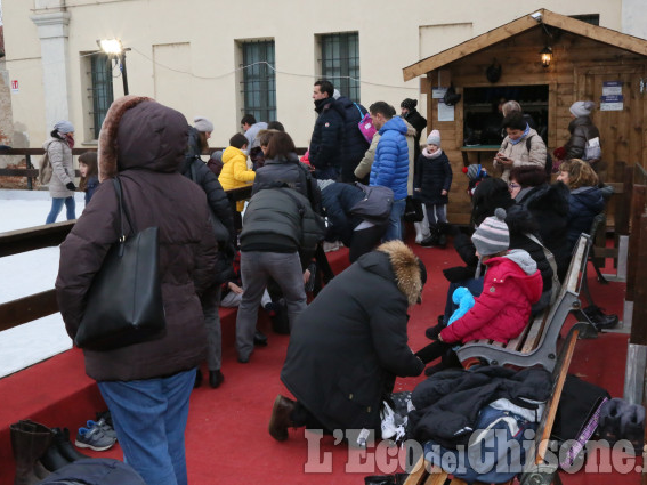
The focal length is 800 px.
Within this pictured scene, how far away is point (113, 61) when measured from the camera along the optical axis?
2020 cm

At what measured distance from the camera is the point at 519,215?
5.27 m

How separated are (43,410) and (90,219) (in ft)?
6.37

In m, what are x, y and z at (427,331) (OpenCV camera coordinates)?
(0.79, 0.68, 6.14)

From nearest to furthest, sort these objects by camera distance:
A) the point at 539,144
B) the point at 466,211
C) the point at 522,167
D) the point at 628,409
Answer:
the point at 628,409
the point at 522,167
the point at 539,144
the point at 466,211

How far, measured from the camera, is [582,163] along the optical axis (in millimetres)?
6940

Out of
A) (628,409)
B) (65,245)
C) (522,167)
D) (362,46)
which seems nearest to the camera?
(65,245)

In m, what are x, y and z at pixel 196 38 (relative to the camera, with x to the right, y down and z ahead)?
(-2.99, -4.82, 18.99)

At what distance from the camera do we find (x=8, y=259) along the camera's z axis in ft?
36.3

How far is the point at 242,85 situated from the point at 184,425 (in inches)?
649

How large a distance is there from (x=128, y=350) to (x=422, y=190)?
7.62m

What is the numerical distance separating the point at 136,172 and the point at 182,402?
96cm

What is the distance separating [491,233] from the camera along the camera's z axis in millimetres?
4831

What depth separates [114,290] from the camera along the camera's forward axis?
2.85m

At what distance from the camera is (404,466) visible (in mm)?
4294

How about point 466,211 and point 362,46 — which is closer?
point 466,211

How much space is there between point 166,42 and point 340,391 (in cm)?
1640

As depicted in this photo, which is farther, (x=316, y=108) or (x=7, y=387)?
(x=316, y=108)

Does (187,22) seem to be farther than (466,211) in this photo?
Yes

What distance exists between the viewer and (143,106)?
10.3ft

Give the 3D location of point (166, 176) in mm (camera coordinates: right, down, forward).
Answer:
(-621, -261, 3170)

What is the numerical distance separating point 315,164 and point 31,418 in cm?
513

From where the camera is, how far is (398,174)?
8.50 metres
